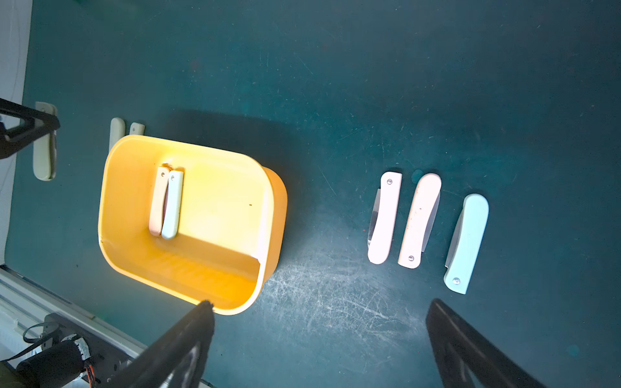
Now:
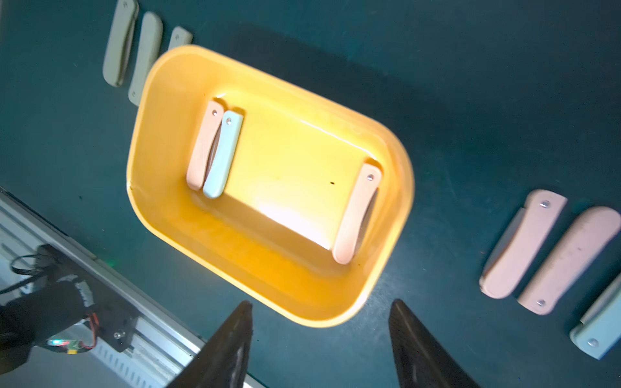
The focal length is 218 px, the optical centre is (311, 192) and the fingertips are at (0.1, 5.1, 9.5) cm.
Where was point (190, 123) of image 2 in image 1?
[147, 186]
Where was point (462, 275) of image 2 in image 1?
[354, 252]
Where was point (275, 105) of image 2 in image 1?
[204, 159]
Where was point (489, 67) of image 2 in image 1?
[331, 99]
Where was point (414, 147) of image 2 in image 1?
[298, 164]
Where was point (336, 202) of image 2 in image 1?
[254, 218]
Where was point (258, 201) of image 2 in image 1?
[202, 233]
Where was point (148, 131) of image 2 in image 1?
[111, 198]
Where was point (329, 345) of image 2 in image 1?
[276, 342]
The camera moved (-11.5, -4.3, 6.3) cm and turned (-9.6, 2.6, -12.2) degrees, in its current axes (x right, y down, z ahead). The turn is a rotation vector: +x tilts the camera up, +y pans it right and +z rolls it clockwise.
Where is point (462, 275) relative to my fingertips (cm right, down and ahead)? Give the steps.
Same point in image 1: (354, 252)
Lens distortion: small
Without the rotation = (354, 252) rotated by (9.6, -2.6, 12.2) degrees = (333, 220)
Shift in x = 333 - 462 = -129 px
Pixels from centre = 333 - 311 = 22 px
Depth = (focal length * move right - pixels from centre * move ahead) / shift = (218 * (-11.5) - 22 * 6.3) / (-129) = (-2507 - 138.6) / (-129) = -2645.6 / (-129) = 20.5 cm
Right of the camera ≈ 14.2 cm
Down from the camera ≈ 7.3 cm
Offset = (right, down, depth) - fingertips = (14.2, 7.3, 20.5) - (0.1, 5.1, 9.5) = (14.1, 2.2, 11.0) cm
Would closing now pinch that exact spot? no
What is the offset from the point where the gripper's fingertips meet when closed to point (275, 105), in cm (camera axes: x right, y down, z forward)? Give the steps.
Same point in image 1: (204, 159)
Lens distortion: small
Without the rotation = (204, 159) rotated by (9.6, -2.6, 12.2) degrees = (200, 94)
Shift in x = 200 - 275 = -75 px
Pixels from centre = 200 - 311 = -111 px
Depth = (focal length * move right - pixels from centre * move ahead) / shift = (218 * (-11.5) - (-111) * 6.3) / (-75) = (-2507 - (-699.3)) / (-75) = -1807.7 / (-75) = 24.1 cm
Right of the camera ≈ -3.9 cm
Down from the camera ≈ -8.9 cm
Offset = (right, down, depth) - fingertips = (-3.9, -8.9, 24.1) - (0.1, 5.1, 9.5) = (-4.0, -14.0, 14.6) cm
Would closing now pinch that exact spot? no
